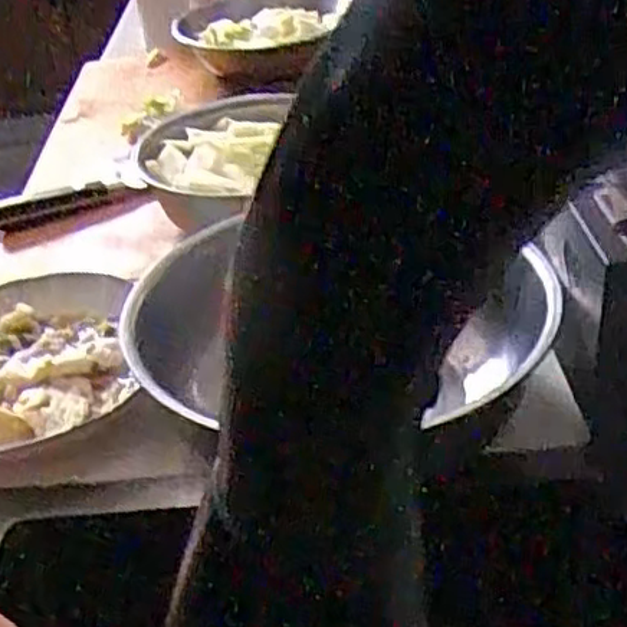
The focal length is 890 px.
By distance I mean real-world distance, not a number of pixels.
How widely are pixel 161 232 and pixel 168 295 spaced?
0.408ft

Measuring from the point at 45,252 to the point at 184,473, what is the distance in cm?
33.1

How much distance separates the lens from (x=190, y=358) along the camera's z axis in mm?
596

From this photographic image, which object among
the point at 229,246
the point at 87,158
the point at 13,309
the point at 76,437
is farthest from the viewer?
the point at 87,158

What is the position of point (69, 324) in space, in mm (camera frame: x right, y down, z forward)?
(-176, 8, 637)

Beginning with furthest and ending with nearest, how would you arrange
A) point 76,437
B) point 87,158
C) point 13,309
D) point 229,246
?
point 87,158 → point 13,309 → point 229,246 → point 76,437

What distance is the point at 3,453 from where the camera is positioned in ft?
1.749

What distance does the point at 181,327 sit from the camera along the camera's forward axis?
597 mm

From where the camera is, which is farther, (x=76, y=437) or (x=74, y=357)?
(x=74, y=357)

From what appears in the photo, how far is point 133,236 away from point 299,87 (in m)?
0.246

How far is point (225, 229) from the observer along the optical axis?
58.6cm

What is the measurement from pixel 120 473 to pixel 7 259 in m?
0.316

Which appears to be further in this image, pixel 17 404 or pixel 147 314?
pixel 147 314

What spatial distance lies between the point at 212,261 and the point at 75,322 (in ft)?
0.389

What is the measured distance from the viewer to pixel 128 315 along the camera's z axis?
0.541 m

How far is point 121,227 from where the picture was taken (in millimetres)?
739

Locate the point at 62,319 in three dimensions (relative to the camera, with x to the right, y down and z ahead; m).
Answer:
(-0.182, 0.005, 0.642)

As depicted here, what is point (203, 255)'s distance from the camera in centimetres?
60.0

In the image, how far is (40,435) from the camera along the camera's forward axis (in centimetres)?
53.3

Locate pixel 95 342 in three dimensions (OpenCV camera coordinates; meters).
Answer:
(-0.149, 0.020, 0.608)

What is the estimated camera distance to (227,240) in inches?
23.10

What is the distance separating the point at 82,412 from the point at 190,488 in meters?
0.086

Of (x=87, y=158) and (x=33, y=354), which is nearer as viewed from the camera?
(x=33, y=354)
